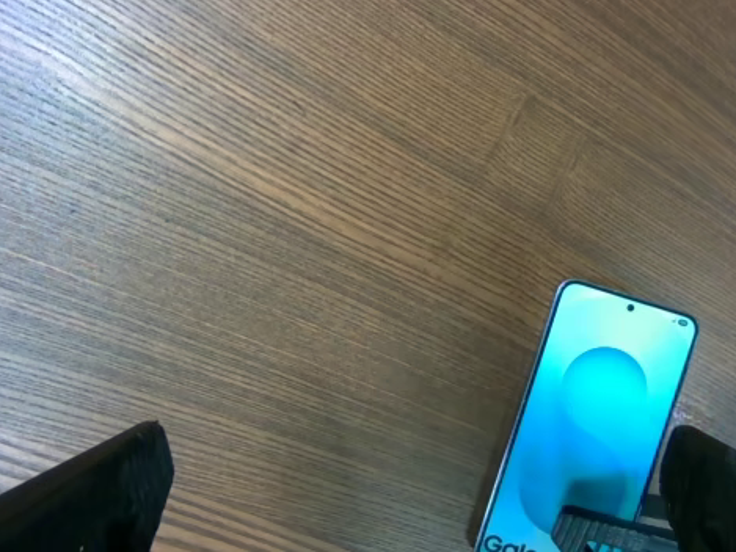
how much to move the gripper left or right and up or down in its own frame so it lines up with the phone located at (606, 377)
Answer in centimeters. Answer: right 9.0 / down 8.5
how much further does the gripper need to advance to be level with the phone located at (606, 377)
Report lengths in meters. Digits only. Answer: 0.132
